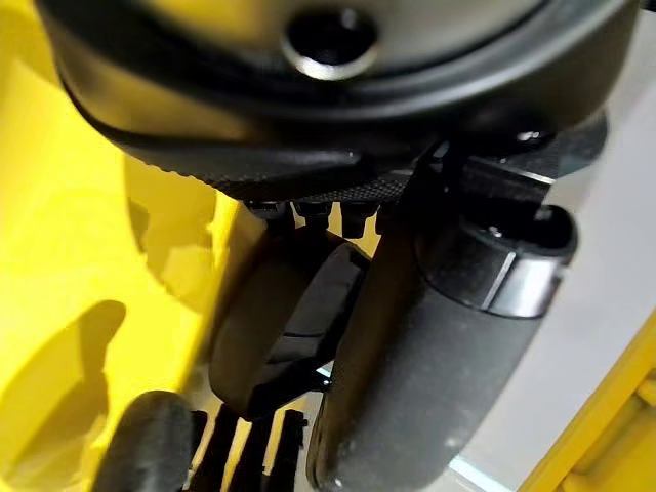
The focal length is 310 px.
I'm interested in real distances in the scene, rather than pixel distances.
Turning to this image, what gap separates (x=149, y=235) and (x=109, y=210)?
0.059 ft

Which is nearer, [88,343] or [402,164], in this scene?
[402,164]

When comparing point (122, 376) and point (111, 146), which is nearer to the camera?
point (111, 146)

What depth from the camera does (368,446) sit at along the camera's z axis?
82mm

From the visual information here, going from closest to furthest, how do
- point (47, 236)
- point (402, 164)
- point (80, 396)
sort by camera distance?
point (402, 164) → point (47, 236) → point (80, 396)

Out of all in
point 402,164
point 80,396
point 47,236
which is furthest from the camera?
point 80,396

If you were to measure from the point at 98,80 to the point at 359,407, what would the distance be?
85 mm

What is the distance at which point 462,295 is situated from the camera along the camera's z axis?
6.0cm

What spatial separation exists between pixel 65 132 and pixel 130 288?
0.198ft

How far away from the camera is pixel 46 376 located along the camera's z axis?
107mm

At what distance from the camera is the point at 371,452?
8.3cm

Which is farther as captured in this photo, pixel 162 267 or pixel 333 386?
pixel 162 267

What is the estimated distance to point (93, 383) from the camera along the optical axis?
12.5 centimetres

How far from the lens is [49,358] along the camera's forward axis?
0.105 metres

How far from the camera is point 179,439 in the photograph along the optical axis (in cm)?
7.9

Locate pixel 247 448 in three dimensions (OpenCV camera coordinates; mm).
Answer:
(-53, 106, 175)

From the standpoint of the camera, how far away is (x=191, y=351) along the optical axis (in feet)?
0.553

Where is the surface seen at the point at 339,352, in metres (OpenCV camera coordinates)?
(-0.001, 0.026, 0.087)

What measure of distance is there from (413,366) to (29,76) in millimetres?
111

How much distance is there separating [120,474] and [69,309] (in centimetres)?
5.9

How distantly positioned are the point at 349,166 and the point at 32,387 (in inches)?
5.16

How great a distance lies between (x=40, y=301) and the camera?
0.095 meters

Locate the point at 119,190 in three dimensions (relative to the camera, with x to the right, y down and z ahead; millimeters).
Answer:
(-72, -23, 100)
